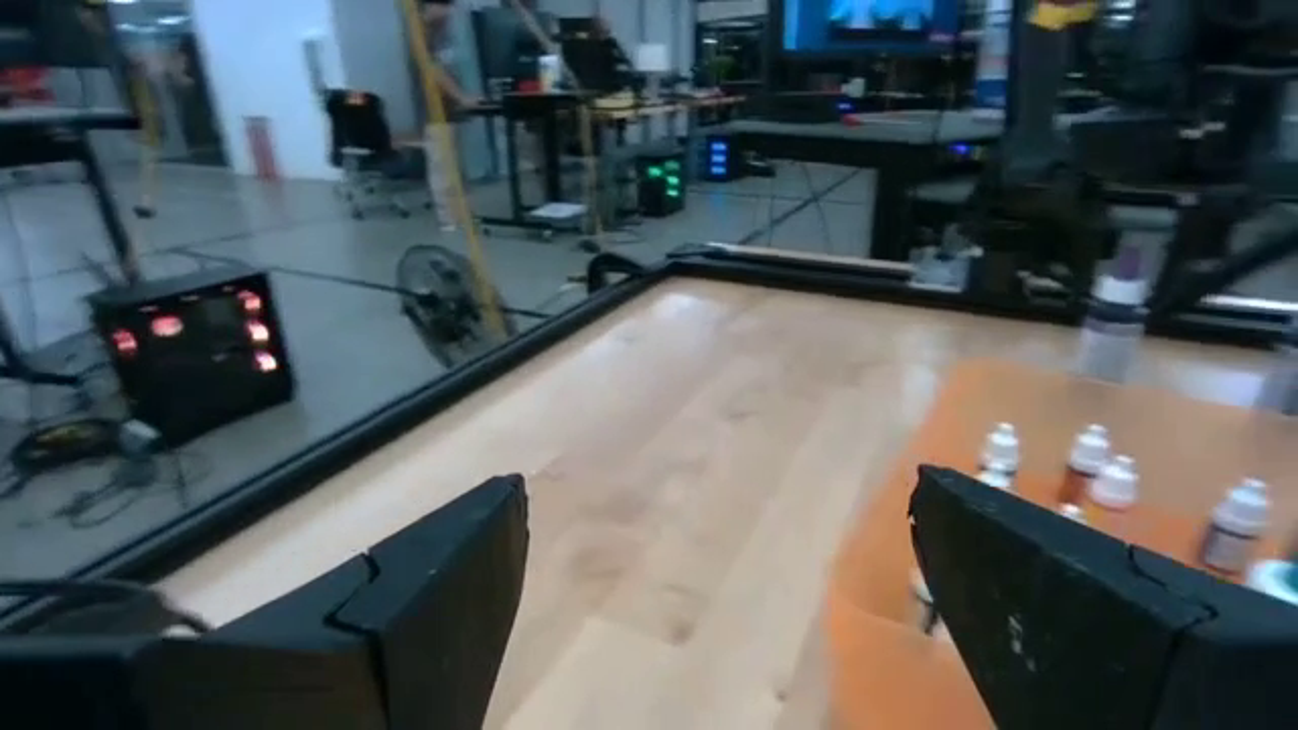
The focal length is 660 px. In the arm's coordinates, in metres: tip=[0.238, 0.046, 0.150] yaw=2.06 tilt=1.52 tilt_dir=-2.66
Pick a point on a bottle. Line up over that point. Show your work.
Bottle: at (1238, 526)
Where the gripper would land: below the image
Error right in the image ≈ 0.270 m
Error up in the image ≈ 0.165 m
Image right, in the arm's axes = (cos(yaw), sin(yaw)) = (cos(2.06), sin(2.06)) = (-0.470, 0.883)
Image up, in the arm's axes = (-sin(yaw), cos(yaw)) = (-0.883, -0.470)
Move = error right × image right + error up × image up = 0.270 × (-0.470, 0.883) + 0.165 × (-0.883, -0.470) = (-0.273, 0.161) m
Target = tip + move = (0.238, 0.046) + (-0.273, 0.161) = (-0.035, 0.207) m
Length of the move = √((-0.273)² + 0.161²) = 0.317 m
Already lined up (within 0.02 m)? 0.317 ≥ 0.02, so no
